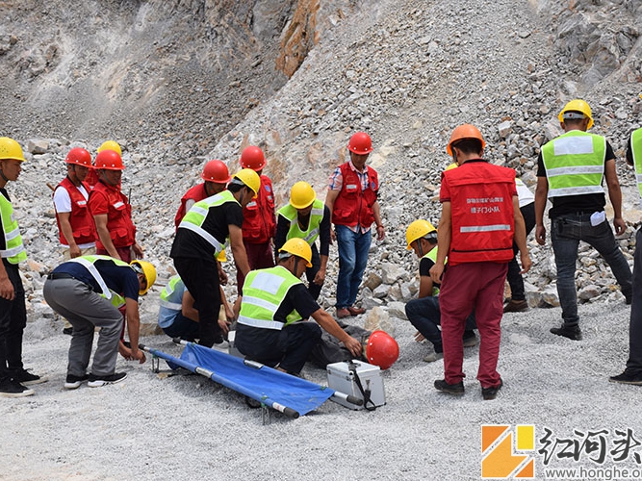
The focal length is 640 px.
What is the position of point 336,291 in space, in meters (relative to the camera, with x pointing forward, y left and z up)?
(7.36, -0.18, -0.60)

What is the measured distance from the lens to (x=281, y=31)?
19808 millimetres

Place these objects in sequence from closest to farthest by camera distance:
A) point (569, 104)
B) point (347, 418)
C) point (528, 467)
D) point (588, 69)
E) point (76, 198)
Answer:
point (528, 467)
point (347, 418)
point (569, 104)
point (76, 198)
point (588, 69)

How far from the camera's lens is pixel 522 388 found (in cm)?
424

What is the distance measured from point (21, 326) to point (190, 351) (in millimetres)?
1419

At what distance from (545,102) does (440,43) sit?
329cm

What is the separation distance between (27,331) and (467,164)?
569 centimetres

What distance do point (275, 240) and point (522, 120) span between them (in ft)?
15.9

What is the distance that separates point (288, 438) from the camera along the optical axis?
3.80 meters

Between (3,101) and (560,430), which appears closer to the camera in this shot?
(560,430)

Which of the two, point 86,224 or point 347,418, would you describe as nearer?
point 347,418

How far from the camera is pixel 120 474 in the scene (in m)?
3.45

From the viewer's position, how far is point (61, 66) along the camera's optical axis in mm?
21186

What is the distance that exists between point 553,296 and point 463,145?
8.09 feet

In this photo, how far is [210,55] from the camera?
19347mm

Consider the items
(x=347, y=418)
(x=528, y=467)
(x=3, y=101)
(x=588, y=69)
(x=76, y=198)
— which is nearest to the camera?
(x=528, y=467)

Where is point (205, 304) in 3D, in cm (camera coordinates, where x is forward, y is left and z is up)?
(566, 103, -57)

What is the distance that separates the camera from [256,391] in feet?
14.6

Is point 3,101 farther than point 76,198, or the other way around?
point 3,101

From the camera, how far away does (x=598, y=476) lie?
3.09m

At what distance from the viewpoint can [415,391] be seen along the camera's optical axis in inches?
178

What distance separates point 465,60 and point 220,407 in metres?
8.83

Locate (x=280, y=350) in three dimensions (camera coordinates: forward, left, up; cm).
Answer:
(483, 31, -84)
